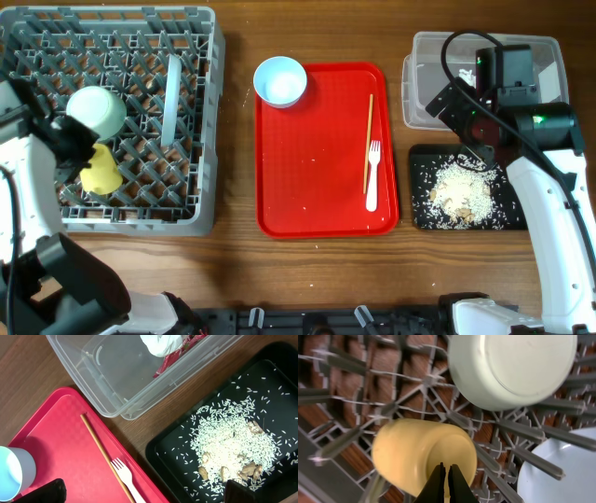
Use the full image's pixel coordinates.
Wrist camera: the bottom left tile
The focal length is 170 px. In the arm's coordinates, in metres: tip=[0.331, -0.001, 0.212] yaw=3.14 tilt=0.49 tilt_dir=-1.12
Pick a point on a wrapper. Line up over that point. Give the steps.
Wrapper: pixel (171, 345)
Where the gripper would land: (172, 446)
Error right in the image ≈ 0.002 m
Error up in the image ≈ 0.174 m
Image right, in the arm's axes = (cos(yaw), sin(yaw)) = (cos(3.14), sin(3.14)) = (-1.000, 0.002)
Image up, in the arm's axes = (-sin(yaw), cos(yaw)) = (-0.002, -1.000)
Move = error right * image right + error up * image up = 0.002 * (-1.000, 0.002) + 0.174 * (-0.002, -1.000) = (-0.002, -0.174) m
Goal = tip + move = (0.331, -0.001) + (-0.002, -0.174) = (0.329, -0.175) m
Distance to move = sqrt((-0.002)^2 + (-0.174)^2) = 0.174 m
Lined up to begin with (within 0.02 m)? 0.174 >= 0.02, so no
